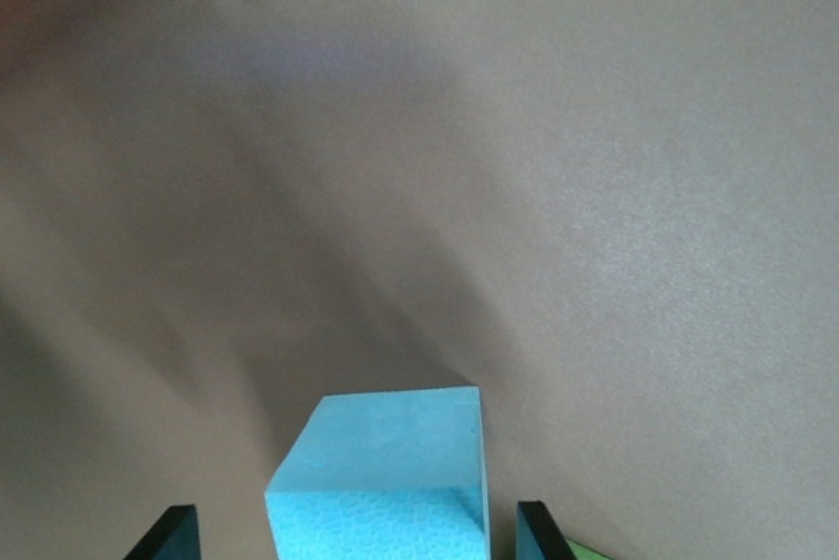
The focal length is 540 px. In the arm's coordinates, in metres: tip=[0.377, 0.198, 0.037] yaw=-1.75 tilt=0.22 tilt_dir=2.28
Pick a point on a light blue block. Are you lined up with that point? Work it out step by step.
Light blue block: pixel (385, 514)
Where the gripper would land: (360, 510)
Error right in the image ≈ 0.012 m
Error up in the image ≈ 0.014 m
Image right, in the arm's axes = (cos(yaw), sin(yaw)) = (cos(-1.75), sin(-1.75)) = (-0.178, -0.984)
Image up, in the arm's axes = (-sin(yaw), cos(yaw)) = (0.984, -0.178)
Move = error right × image right + error up × image up = 0.012 × (-0.178, -0.984) + 0.014 × (0.984, -0.178) = (0.012, -0.014) m
New position = tip + move = (0.377, 0.198) + (0.012, -0.014) = (0.389, 0.184) m
Distance to move = √(0.012² + (-0.014)²) = 0.018 m
Lined up (within 0.02 m)? 0.018 < 0.02, so yes
